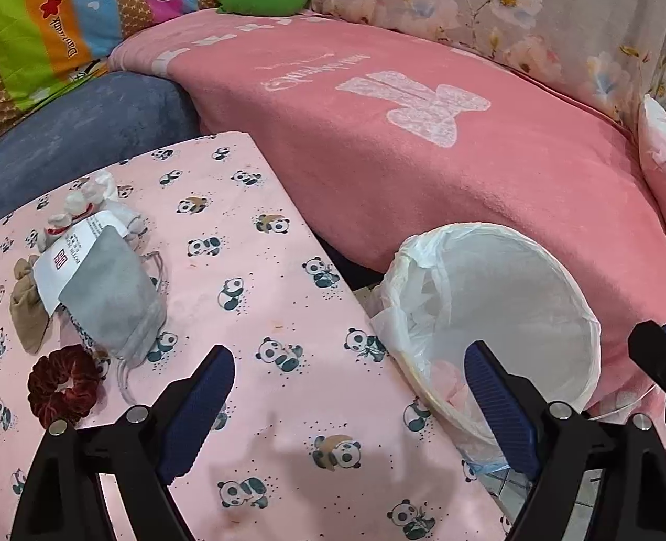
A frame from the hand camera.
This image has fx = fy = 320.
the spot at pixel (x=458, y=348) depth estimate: 46 cm.
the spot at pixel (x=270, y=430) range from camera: 21 cm.
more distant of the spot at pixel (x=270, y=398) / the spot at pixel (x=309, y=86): The spot at pixel (x=309, y=86).
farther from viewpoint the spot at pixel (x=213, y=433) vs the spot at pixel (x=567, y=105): The spot at pixel (x=567, y=105).
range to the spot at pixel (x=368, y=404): 23 cm.
